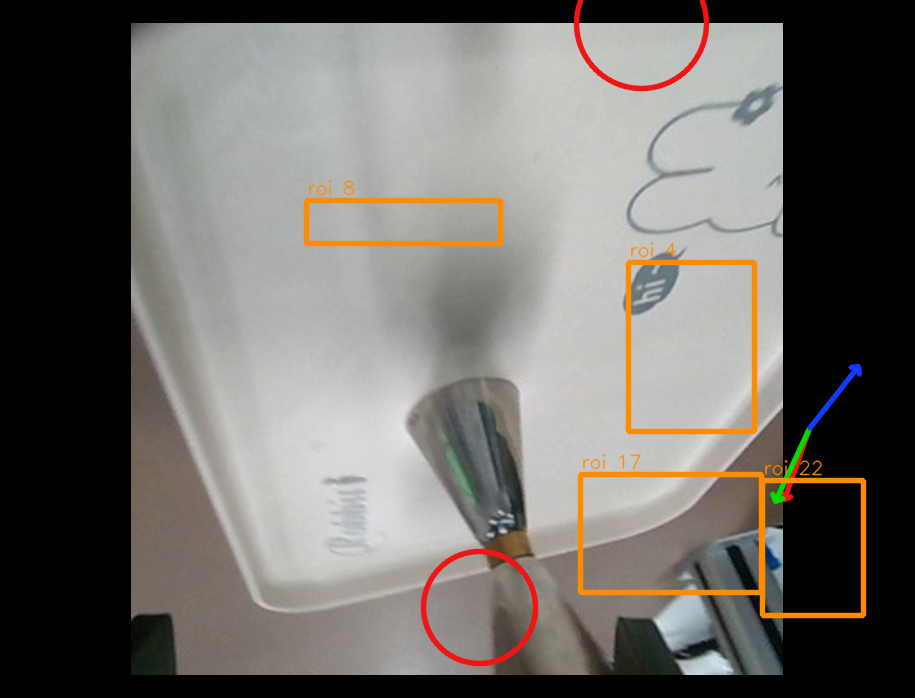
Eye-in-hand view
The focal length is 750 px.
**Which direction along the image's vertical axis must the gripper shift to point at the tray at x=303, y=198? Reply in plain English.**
Shift up.

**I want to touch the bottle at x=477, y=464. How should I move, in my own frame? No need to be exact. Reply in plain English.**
1 inch right, 1 inch up and 3 inches forward, relative to the hand.

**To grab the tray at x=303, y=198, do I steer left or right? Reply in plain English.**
Hmm, left.

